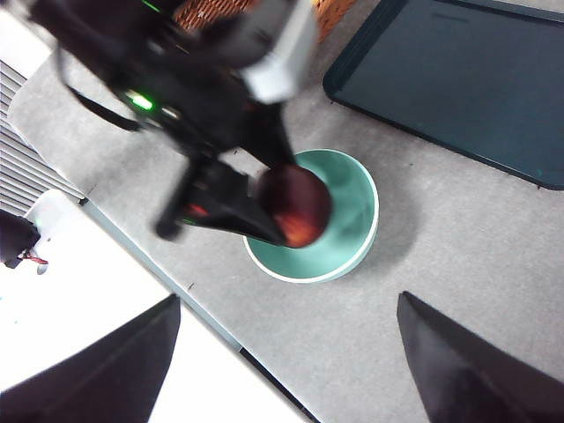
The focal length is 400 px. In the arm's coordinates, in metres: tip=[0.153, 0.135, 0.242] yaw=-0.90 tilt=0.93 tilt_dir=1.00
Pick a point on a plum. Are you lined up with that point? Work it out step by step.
Plum: pixel (295, 204)
Spot straight below the gripper: (405, 376)
Error right in the image ≈ -0.041 m
Error up in the image ≈ 0.098 m
Image right, in the arm's axes = (cos(yaw), sin(yaw)) = (cos(-0.90), sin(-0.90)) = (0.622, -0.783)
Image up, in the arm's axes = (-sin(yaw), cos(yaw)) = (0.783, 0.622)
Move = error right × image right + error up × image up = -0.041 × (0.622, -0.783) + 0.098 × (0.783, 0.622) = (0.051, 0.093) m
Goal = tip + move = (0.153, 0.135) + (0.051, 0.093) = (0.204, 0.228) m
Length of the move = √(0.051² + 0.093²) = 0.106 m
Lined up (within 0.02 m)? 0.106 ≥ 0.02, so no
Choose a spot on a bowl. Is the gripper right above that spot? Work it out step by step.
Bowl: pixel (348, 238)
Spot straight below the gripper: (405, 376)
Error right in the image ≈ -0.031 m
Error up in the image ≈ 0.111 m
Image right, in the arm's axes = (cos(yaw), sin(yaw)) = (cos(-0.90), sin(-0.90)) = (0.622, -0.783)
Image up, in the arm's axes = (-sin(yaw), cos(yaw)) = (0.783, 0.622)
Move = error right × image right + error up × image up = -0.031 × (0.622, -0.783) + 0.111 × (0.783, 0.622) = (0.068, 0.093) m
Goal = tip + move = (0.153, 0.135) + (0.068, 0.093) = (0.221, 0.228) m
Length of the move = √(0.068² + 0.093²) = 0.115 m
Lined up (within 0.02 m)? 0.115 ≥ 0.02, so no
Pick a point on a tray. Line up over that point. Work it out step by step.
Tray: pixel (457, 79)
Spot straight below the gripper: (405, 376)
Error right in the image ≈ 0.085 m
Error up in the image ≈ 0.259 m
Image right, in the arm's axes = (cos(yaw), sin(yaw)) = (cos(-0.90), sin(-0.90)) = (0.622, -0.783)
Image up, in the arm's axes = (-sin(yaw), cos(yaw)) = (0.783, 0.622)
Move = error right × image right + error up × image up = 0.085 × (0.622, -0.783) + 0.259 × (0.783, 0.622) = (0.256, 0.095) m
Goal = tip + move = (0.153, 0.135) + (0.256, 0.095) = (0.409, 0.230) m
Length of the move = √(0.256² + 0.095²) = 0.273 m
Already lined up (within 0.02 m)? 0.273 ≥ 0.02, so no
